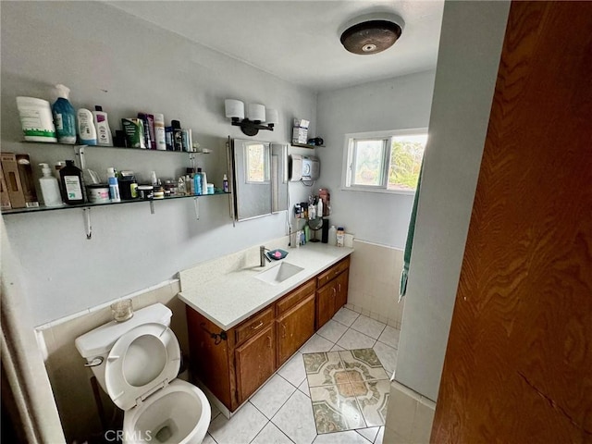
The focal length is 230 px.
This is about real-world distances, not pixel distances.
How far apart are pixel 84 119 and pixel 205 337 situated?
1390 millimetres

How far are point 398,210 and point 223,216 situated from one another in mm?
1650

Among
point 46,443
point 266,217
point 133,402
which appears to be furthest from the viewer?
point 266,217

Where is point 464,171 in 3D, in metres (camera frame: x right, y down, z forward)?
(0.42, -0.13, 0.57)

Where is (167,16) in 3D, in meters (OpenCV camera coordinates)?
(-0.70, -1.13, 1.24)

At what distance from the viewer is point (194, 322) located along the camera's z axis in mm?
1586

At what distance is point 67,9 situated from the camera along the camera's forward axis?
1.05m

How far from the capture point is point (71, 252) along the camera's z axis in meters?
1.16

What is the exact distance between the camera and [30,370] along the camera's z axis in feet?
1.88

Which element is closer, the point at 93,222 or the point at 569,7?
the point at 569,7

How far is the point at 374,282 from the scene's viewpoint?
8.13 feet

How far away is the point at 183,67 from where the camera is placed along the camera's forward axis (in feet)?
4.82

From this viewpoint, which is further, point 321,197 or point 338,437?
point 321,197

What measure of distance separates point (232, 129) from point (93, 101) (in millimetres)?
840

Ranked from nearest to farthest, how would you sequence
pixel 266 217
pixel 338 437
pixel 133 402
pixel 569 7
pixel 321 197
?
pixel 569 7 < pixel 133 402 < pixel 338 437 < pixel 266 217 < pixel 321 197

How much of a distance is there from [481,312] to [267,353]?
155cm

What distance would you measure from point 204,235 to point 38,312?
0.90 meters

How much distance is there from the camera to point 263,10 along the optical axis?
1.19 meters

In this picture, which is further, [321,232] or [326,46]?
[321,232]

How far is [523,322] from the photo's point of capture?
1.39 feet

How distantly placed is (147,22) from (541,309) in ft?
6.61

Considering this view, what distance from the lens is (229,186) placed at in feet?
5.77

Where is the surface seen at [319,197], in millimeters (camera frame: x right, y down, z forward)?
(281, -292, 2695)
